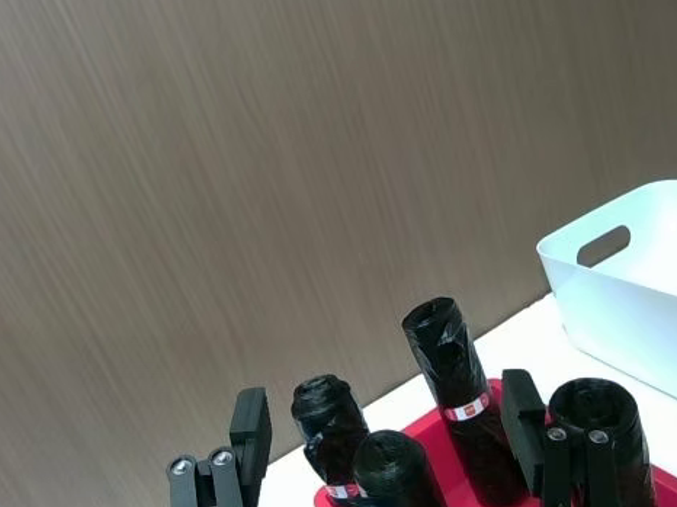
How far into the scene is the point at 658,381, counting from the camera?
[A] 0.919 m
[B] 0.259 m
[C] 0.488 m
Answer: [C]
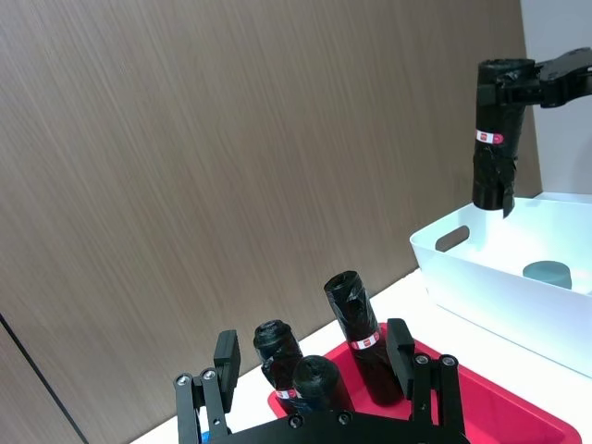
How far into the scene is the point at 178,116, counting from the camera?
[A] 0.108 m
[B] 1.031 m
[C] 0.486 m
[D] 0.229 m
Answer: [C]
